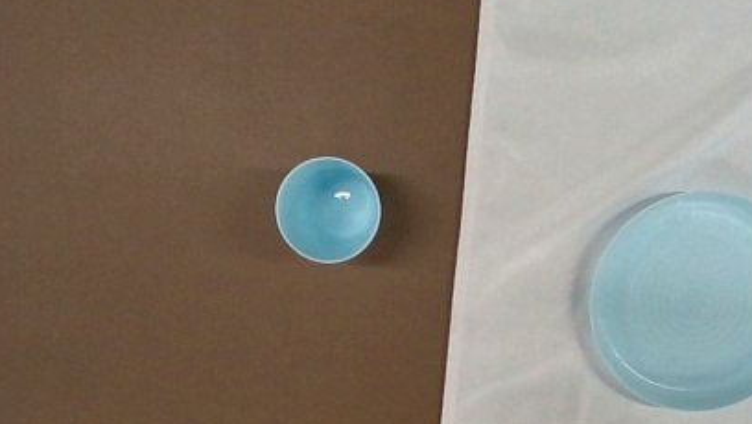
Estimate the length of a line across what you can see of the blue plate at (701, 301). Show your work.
Real size ≈ 18.3 cm
Edges: (701, 192), (701, 408)
Size in pixels = 408 - 192 = 216 px
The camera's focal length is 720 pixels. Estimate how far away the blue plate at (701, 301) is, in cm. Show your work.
Distance from the camera = focal length × real size / size in pixels = 720 × 18.3 / 216 = 61.0 cm
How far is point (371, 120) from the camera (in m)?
0.586
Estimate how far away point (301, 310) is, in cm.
61.2
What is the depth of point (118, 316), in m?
0.615
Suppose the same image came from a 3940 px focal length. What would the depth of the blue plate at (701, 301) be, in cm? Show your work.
Distance from the camera = focal length × real size / size in pixels = 3940 × 18.3 / 216 = 333.8 cm
